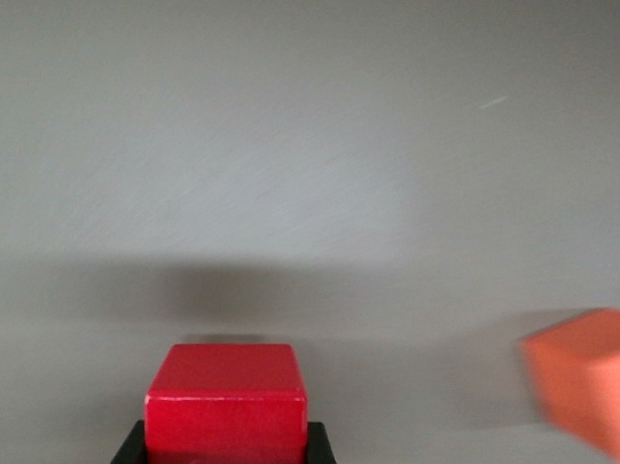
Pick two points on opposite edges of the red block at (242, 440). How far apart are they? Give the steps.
Physical size ~ 5.1 cm
Endpoints: (146, 440), (307, 440)
Size in pixels = 307 - 146 = 161 px
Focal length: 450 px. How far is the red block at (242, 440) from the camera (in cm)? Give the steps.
Distance from the camera = focal length * physical size / size in pixels = 450 * 5.1 / 161 = 14.3 cm
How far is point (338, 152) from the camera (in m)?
0.232
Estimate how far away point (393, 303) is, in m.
0.239
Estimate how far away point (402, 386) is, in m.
0.243
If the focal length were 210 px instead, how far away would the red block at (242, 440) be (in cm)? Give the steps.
Distance from the camera = focal length * physical size / size in pixels = 210 * 5.1 / 161 = 6.7 cm
